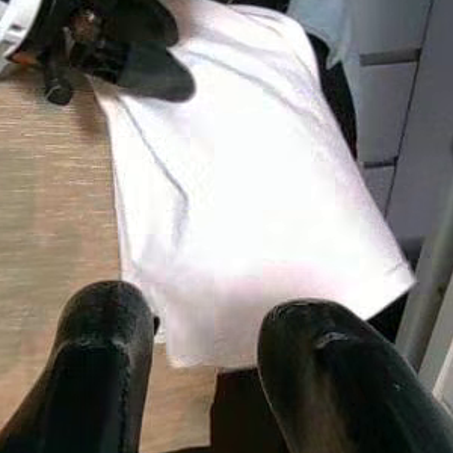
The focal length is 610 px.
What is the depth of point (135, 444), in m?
0.074
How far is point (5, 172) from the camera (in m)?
0.350
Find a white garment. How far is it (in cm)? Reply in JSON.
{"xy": [248, 213], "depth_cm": 35.0}
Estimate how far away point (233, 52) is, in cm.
33.7
